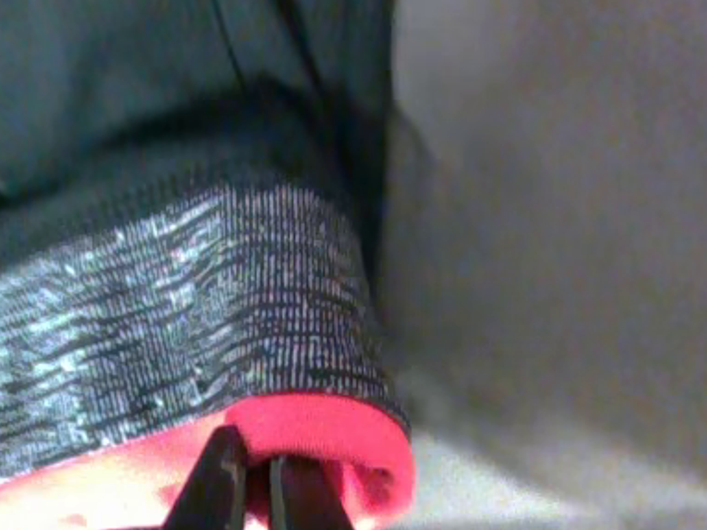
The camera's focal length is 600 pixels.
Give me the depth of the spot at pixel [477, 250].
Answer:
Around 116 millimetres.
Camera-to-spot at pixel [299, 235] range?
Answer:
Around 108 millimetres.
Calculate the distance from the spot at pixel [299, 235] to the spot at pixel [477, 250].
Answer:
Around 33 millimetres.
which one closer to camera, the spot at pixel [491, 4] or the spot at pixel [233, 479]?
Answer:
The spot at pixel [233, 479].
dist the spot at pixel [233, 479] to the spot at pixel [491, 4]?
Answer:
Around 91 millimetres.
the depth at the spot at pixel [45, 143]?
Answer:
Around 125 millimetres.
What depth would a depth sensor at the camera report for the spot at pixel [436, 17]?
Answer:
Around 113 millimetres.
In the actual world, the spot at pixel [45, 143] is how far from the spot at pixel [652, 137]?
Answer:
Around 119 millimetres.
